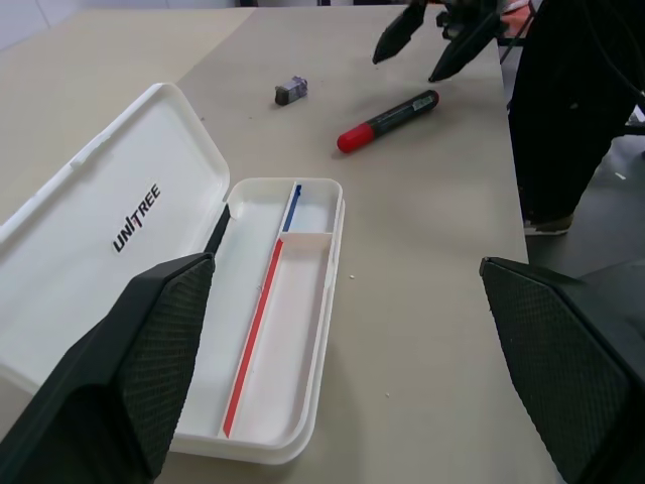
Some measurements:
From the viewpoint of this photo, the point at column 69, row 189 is 0.178 meters away.
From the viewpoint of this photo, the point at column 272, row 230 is 0.298 meters away.
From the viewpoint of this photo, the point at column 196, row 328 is 0.089 meters away.
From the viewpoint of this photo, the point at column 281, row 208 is 0.316 meters away.
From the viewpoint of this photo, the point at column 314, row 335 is 0.230 meters away.
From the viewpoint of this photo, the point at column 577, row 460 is 0.066 meters away.
